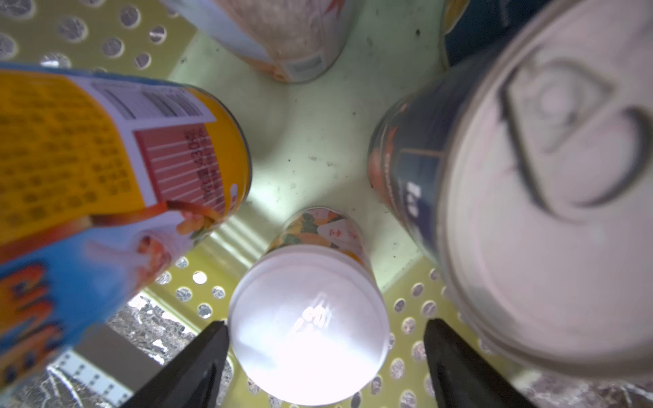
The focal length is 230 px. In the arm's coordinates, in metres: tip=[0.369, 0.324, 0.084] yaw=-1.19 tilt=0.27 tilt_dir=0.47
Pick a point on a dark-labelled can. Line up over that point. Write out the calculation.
Dark-labelled can: pixel (511, 163)
Spot straight below the gripper: (325, 335)
Gap right in the picture ≈ 0.036 m
Gap up in the picture ≈ 0.068 m
Picture right, in the arm's axes = (cos(yaw), sin(yaw)) = (cos(-1.19), sin(-1.19)) = (0.372, -0.928)
Picture up, in the arm's axes = (-sin(yaw), cos(yaw)) = (0.928, 0.372)
Move = gap right * picture right + gap up * picture up = 0.036 * (0.372, -0.928) + 0.068 * (0.928, 0.372) = (0.076, -0.008) m
New position = tip + move = (0.369, 0.324) + (0.076, -0.008) = (0.445, 0.316) m
Length of the move = sqrt(0.076^2 + (-0.008)^2) = 0.076 m
Already lined up (within 0.02 m)? 0.076 >= 0.02, so no
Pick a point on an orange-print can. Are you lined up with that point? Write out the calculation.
Orange-print can: pixel (126, 163)
Spot straight below the gripper: (325, 335)
Gap right in the picture ≈ -0.049 m
Gap up in the picture ≈ 0.067 m
Picture right, in the arm's axes = (cos(yaw), sin(yaw)) = (cos(-1.19), sin(-1.19)) = (0.372, -0.928)
Picture up, in the arm's axes = (-sin(yaw), cos(yaw)) = (0.928, 0.372)
Move = gap right * picture right + gap up * picture up = -0.049 * (0.372, -0.928) + 0.067 * (0.928, 0.372) = (0.044, 0.070) m
New position = tip + move = (0.369, 0.324) + (0.044, 0.070) = (0.413, 0.394) m
Length of the move = sqrt(0.044^2 + 0.070^2) = 0.083 m
Lined up (within 0.02 m)? 0.083 >= 0.02, so no
